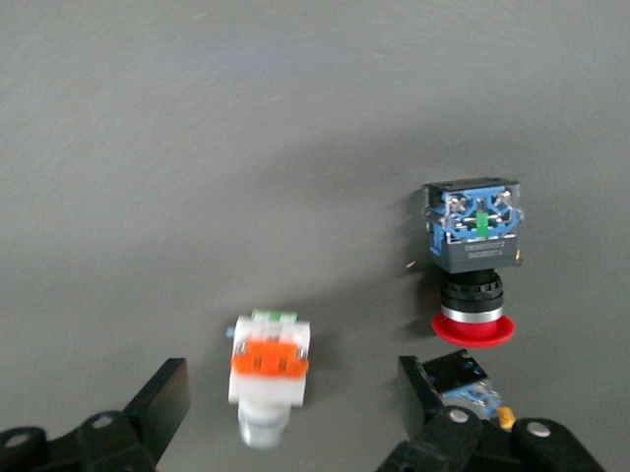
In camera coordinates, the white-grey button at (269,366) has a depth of 17.9 cm.
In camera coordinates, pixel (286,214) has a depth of 18.9 cm.
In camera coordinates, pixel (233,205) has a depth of 18.6 cm.
